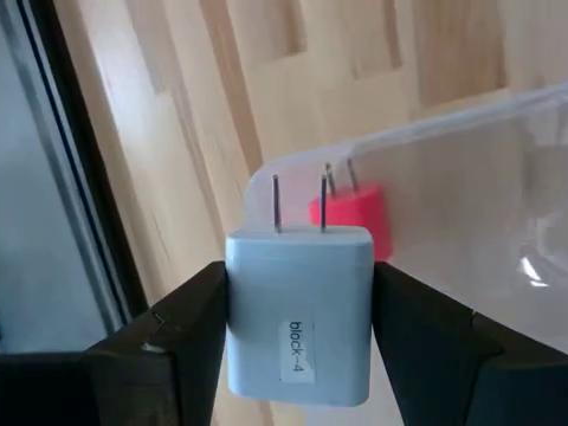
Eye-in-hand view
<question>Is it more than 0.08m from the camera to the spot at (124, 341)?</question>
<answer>No.</answer>
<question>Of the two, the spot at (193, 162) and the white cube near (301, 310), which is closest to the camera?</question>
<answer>The white cube near (301, 310).</answer>
